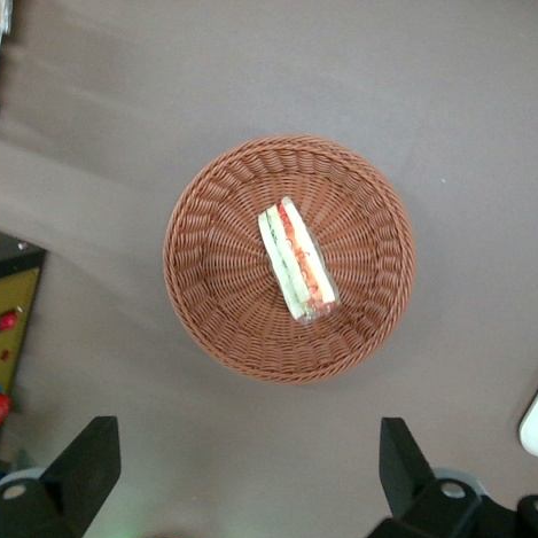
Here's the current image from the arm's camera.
Question: Determine the displacement, expressed in the gripper frame, that brings the fingertips to the sandwich located at (x=297, y=262). Report lengths in centimetres.
Answer: Right by 2.6 centimeters, up by 2.0 centimeters, forward by 31.7 centimeters.

